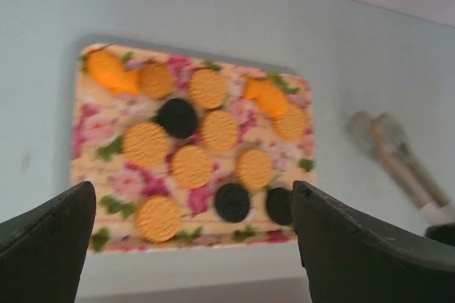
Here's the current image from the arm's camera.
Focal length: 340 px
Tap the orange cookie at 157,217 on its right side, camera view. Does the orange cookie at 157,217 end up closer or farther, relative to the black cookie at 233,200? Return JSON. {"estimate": "farther"}
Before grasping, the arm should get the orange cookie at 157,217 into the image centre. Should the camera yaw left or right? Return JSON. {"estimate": "left"}
